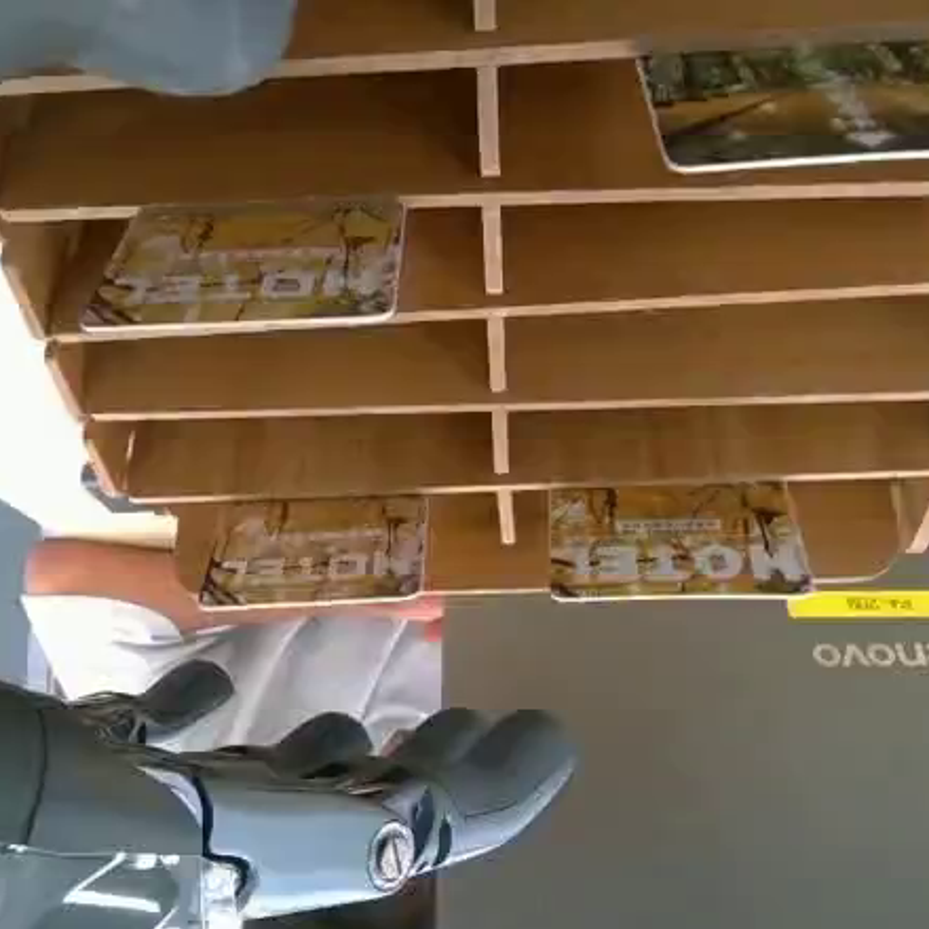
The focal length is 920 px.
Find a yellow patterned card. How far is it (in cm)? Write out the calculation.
Pixel: (645, 539)
Endpoints: (549, 543), (801, 539)
Apparent size = sqrt((801 - 549)^2 + (543 - 539)^2) = 252 px
Real size: about 5.6 cm
Depth = focal length * real size / apparent size = 920 * 5.6 / 252 = 20.4 cm
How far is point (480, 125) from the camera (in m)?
0.163
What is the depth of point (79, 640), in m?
0.659
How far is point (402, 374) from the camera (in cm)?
21.8
